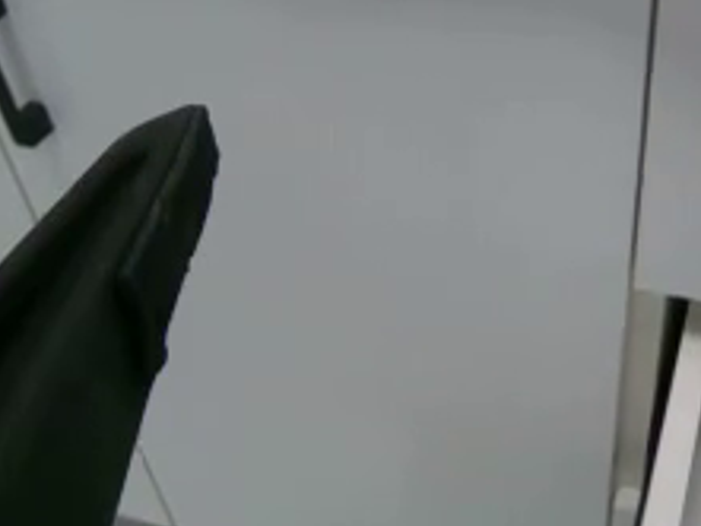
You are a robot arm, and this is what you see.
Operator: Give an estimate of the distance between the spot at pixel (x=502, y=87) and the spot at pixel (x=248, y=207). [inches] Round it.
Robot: about 8 inches
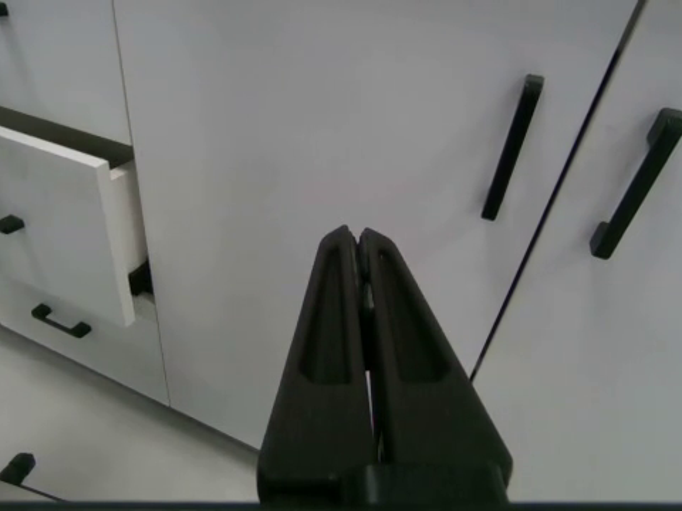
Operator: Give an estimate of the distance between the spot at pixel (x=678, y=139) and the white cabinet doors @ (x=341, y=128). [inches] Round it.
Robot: about 9 inches
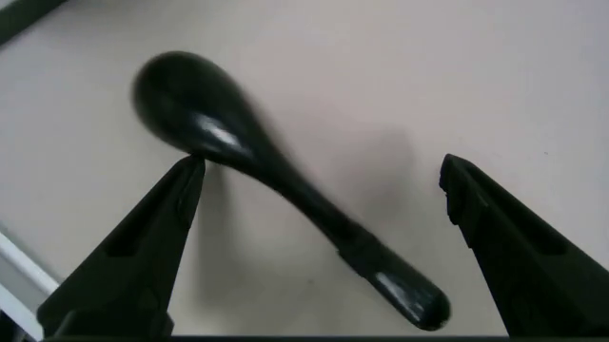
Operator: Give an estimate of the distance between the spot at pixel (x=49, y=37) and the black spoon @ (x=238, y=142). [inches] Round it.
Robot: about 4 inches
